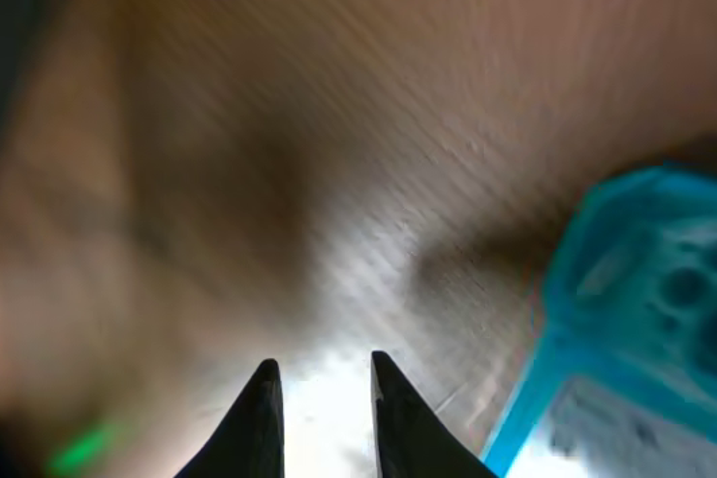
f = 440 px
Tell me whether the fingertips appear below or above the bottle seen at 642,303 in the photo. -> below
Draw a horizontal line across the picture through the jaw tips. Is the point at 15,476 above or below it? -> below
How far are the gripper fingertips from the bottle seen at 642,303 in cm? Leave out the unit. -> 7.5
